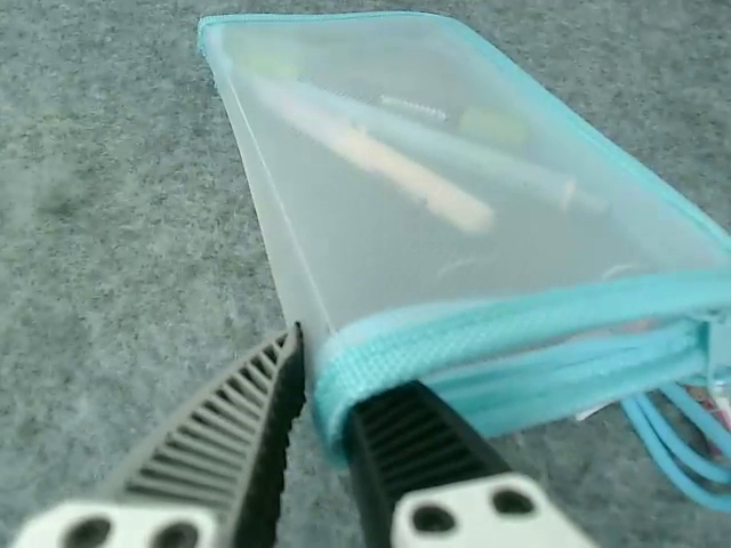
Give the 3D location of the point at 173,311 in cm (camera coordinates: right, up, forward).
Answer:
(-6.9, -1.1, 18.7)

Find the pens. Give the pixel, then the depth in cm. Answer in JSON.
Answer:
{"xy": [394, 171], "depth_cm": 20.3}

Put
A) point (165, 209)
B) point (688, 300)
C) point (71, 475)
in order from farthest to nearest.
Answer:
point (165, 209) → point (71, 475) → point (688, 300)

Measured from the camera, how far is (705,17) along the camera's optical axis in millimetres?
245

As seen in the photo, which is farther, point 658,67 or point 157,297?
point 658,67

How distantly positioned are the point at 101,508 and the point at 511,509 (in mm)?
58

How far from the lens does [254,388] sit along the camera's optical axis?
104mm

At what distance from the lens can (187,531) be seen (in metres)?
0.070

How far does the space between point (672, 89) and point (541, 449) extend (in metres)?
0.170

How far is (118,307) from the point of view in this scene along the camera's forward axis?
18.7cm

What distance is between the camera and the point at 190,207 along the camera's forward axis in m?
0.203

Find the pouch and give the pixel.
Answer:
(457, 228)

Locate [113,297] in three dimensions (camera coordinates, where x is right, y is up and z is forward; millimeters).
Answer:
(-91, -7, 189)

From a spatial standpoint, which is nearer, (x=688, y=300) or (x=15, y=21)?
(x=688, y=300)

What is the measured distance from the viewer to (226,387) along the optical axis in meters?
0.104

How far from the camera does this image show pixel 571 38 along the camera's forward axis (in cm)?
23.8

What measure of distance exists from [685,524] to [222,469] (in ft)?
0.526

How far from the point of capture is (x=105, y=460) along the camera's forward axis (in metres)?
0.169

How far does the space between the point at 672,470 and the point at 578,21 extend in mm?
197
